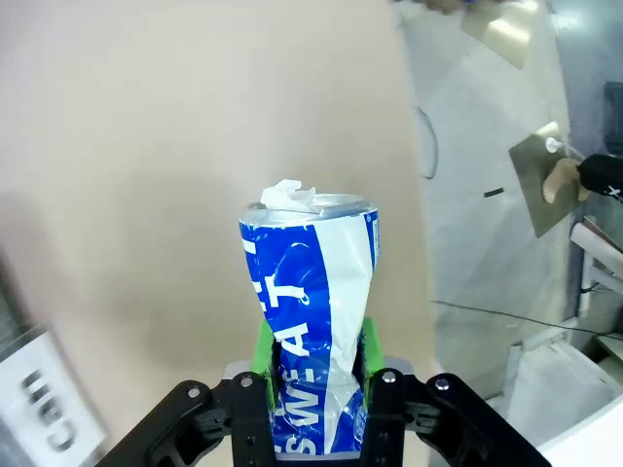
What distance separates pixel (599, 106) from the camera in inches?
41.9

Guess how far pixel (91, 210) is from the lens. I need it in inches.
7.4

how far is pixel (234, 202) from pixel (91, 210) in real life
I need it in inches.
3.7

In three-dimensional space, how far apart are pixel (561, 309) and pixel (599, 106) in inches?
36.4

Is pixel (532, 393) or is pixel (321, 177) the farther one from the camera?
pixel (532, 393)

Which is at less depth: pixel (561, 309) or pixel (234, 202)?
pixel (234, 202)

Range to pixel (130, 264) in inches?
7.9

